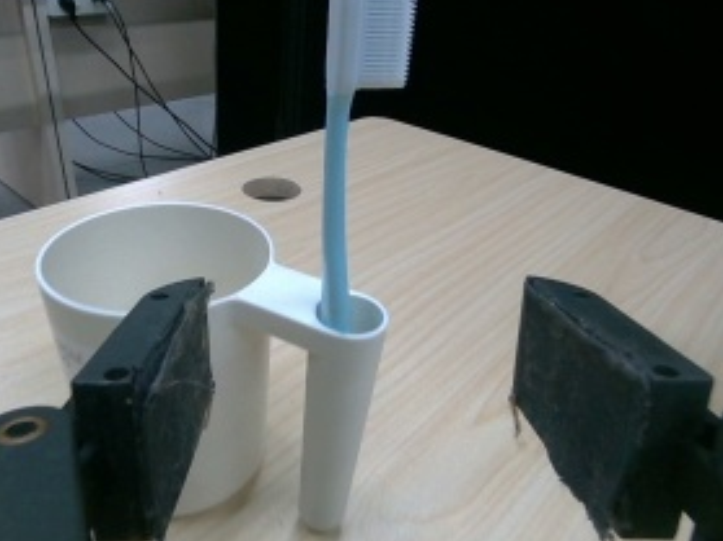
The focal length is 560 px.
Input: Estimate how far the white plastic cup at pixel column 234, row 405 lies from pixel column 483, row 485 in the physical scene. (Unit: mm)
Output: about 114 millimeters
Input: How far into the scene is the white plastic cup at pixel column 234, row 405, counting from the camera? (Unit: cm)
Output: about 18.3 centimeters
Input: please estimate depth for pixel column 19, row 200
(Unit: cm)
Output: about 173.6 centimeters
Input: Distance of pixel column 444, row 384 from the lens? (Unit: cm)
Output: about 28.5 centimeters
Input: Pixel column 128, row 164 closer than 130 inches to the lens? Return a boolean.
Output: true
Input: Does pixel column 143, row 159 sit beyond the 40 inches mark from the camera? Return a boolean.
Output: true
